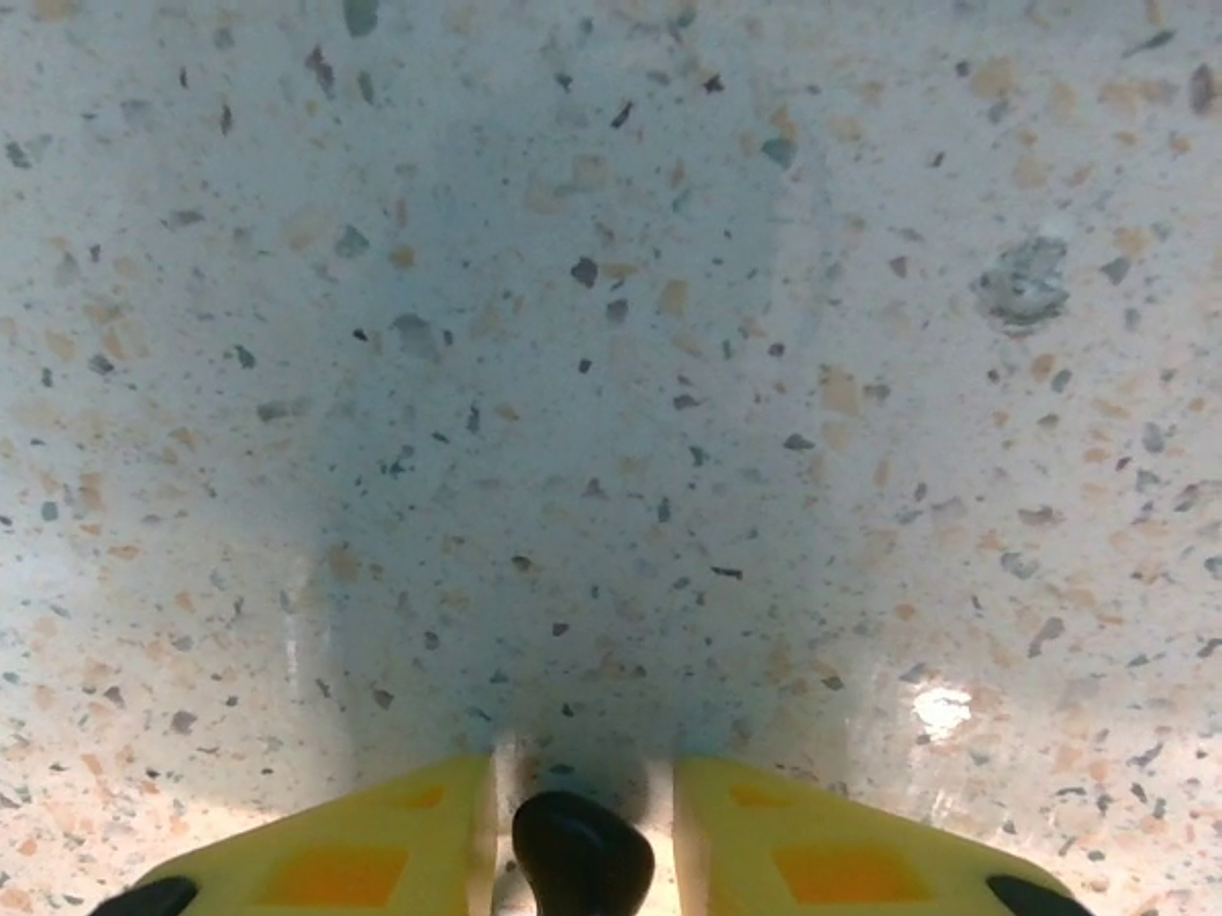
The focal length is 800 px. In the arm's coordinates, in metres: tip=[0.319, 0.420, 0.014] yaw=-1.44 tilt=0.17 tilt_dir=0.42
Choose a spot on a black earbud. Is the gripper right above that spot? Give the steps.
Black earbud: at (574, 878)
Going straight down, the gripper lands at: (584, 794)
Offset right in the picture ≈ 0.000 m
Offset up in the picture ≈ -0.003 m
Picture right, in the arm's axes = (cos(yaw), sin(yaw)) = (cos(-1.44), sin(-1.44)) = (0.130, -0.991)
Picture up, in the arm's axes = (-sin(yaw), cos(yaw)) = (0.991, 0.130)
Move = offset right × picture right + offset up × picture up = 0.000 × (0.130, -0.991) + (-0.003) × (0.991, 0.130) = (-0.003, 0.000) m
Goal = tip + move = (0.319, 0.420) + (-0.003, 0.000) = (0.316, 0.420) m
Distance to move = √((-0.003)² + 0.000²) = 0.003 m
Lined up (within 0.02 m)? 0.003 < 0.02, so yes
